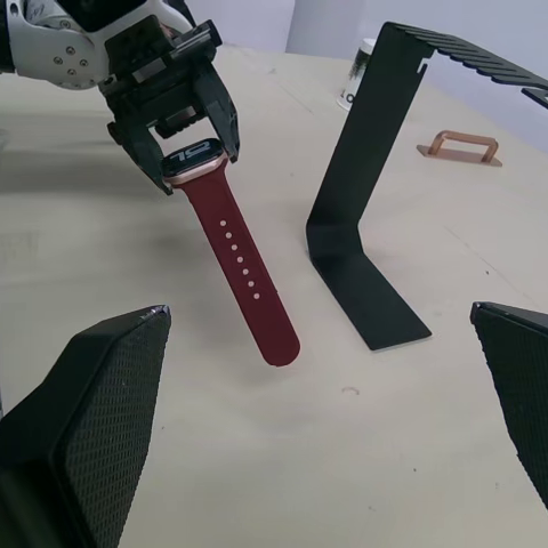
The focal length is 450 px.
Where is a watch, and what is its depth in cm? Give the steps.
Position in the image: (193, 170)
Edges: (188, 147), (272, 365)
Apparent span = √((272 − 188)² + (365 − 147)²) = 234 px
Actual span ≈ 12.5 cm
Depth = focal length × actual span ÷ apparent span = 450 × 12.5 ÷ 234 = 24.0 cm
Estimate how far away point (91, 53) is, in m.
0.313
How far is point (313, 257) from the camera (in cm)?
35.8
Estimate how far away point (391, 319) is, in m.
0.322
